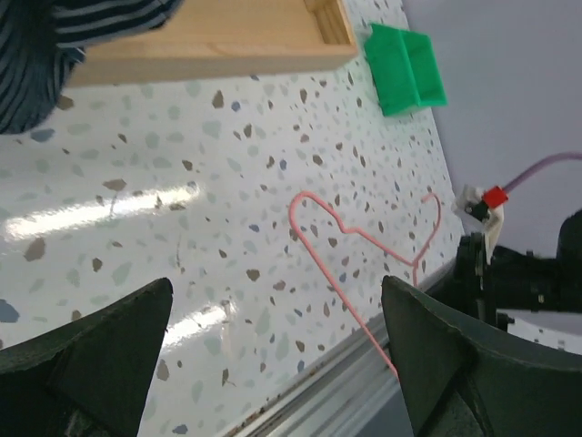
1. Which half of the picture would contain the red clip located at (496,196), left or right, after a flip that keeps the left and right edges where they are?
right
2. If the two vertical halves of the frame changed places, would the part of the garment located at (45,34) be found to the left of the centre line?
no
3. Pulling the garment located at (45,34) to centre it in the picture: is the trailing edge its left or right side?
left
